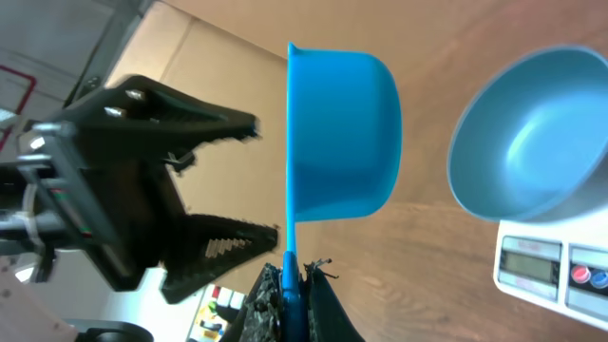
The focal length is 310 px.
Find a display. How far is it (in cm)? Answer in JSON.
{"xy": [535, 267], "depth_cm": 30.6}
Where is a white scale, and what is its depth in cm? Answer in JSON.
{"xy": [552, 255], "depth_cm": 29.3}
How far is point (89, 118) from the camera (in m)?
0.13
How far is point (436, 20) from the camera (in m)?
0.62
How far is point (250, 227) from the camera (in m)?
0.21
